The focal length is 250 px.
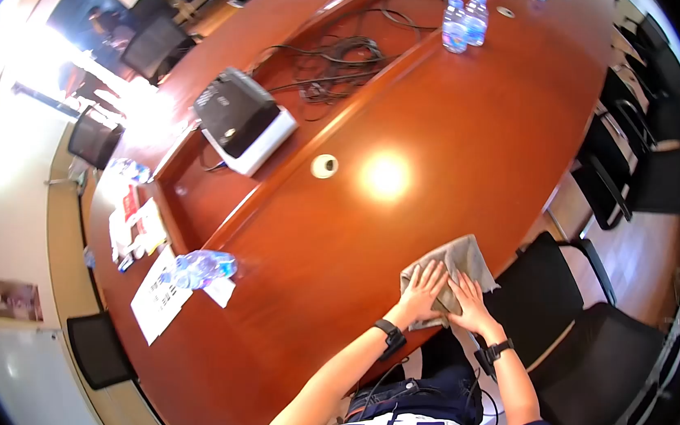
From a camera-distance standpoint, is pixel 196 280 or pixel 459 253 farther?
pixel 196 280

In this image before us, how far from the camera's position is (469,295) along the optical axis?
1.585 feet

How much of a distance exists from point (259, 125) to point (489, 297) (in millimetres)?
960

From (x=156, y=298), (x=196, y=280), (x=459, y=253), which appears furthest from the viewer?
(x=156, y=298)

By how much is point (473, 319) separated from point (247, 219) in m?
0.618

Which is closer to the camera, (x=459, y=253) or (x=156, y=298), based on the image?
(x=459, y=253)

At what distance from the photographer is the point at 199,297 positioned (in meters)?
0.647

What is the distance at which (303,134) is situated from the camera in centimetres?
74.3

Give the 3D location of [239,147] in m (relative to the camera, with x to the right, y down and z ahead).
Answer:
(-0.259, -0.169, 0.599)

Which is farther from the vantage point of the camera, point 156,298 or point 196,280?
point 156,298

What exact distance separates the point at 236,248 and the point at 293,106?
0.471m

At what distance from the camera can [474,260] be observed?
0.498m

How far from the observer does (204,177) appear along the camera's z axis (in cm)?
79.4

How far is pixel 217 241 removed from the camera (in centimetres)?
67.3

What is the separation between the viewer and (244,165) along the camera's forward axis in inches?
27.13

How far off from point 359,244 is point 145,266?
0.801 m

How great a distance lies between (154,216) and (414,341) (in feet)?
3.016

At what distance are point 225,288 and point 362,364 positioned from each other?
451 mm

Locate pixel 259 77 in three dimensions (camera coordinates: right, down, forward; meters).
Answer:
(-0.294, -0.497, 0.792)

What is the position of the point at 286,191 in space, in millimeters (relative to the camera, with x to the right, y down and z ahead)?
(-141, -56, 654)

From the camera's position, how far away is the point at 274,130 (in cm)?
65.2

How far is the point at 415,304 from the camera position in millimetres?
465

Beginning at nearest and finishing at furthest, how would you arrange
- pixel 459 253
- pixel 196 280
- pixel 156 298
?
pixel 459 253 < pixel 196 280 < pixel 156 298
